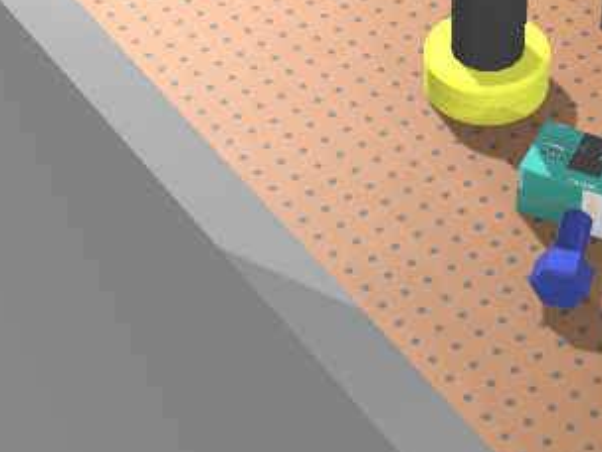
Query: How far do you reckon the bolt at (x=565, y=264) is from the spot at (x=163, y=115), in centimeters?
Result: roughly 55.1 centimetres
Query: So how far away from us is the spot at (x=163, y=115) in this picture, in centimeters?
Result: roughly 58.3 centimetres
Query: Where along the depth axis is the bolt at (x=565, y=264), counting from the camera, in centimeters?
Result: roughly 109.5 centimetres
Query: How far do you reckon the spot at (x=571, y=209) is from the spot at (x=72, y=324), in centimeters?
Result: roughly 48.8 centimetres
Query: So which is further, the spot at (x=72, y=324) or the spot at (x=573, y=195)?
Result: the spot at (x=573, y=195)
